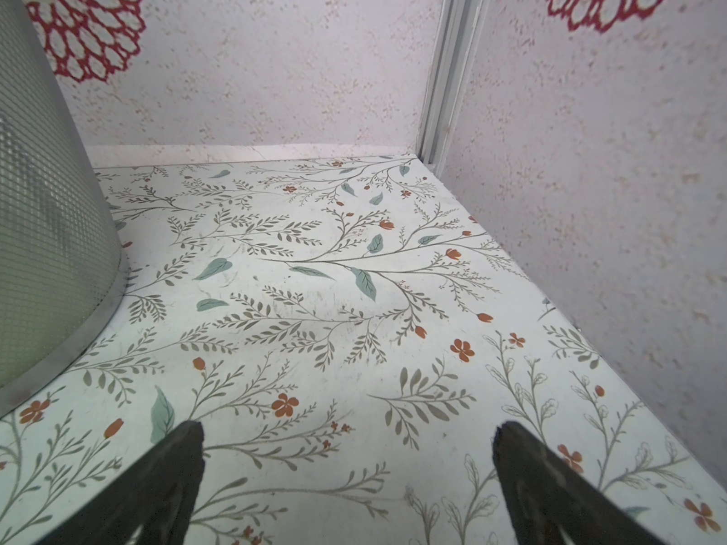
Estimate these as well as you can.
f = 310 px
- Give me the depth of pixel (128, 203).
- 0.312 metres
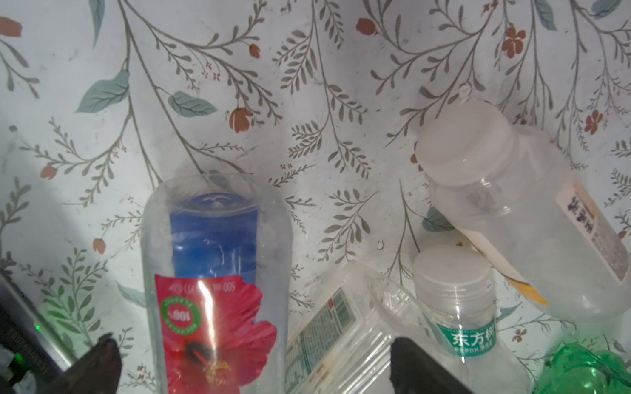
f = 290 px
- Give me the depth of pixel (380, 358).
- 0.150 metres
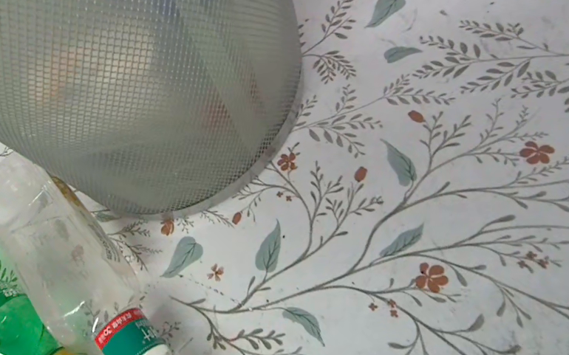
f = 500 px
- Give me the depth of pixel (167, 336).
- 0.336 metres
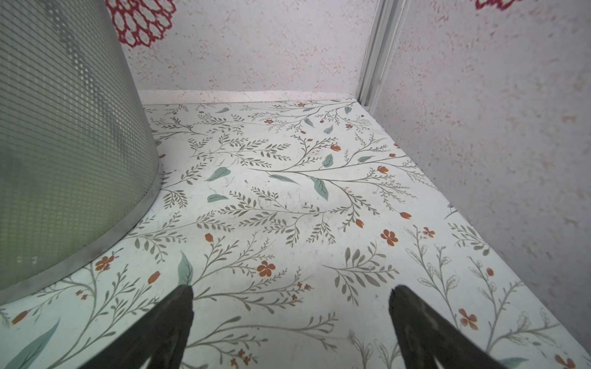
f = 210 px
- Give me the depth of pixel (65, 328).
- 0.145 metres
